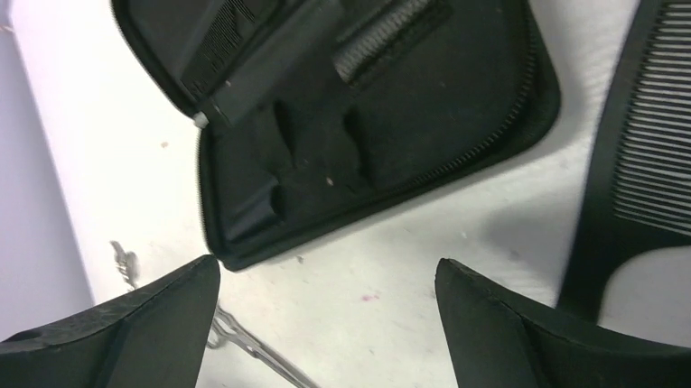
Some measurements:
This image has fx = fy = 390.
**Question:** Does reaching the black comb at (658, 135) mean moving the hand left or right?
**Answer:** Right.

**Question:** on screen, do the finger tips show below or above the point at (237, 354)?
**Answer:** Above.

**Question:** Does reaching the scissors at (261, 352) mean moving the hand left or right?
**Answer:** Left.

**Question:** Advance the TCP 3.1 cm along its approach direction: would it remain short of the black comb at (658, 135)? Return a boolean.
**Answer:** False

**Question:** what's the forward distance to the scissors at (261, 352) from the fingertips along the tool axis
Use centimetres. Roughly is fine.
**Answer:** 3 cm.

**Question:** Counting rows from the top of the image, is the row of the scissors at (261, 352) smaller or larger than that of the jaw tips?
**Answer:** Larger.

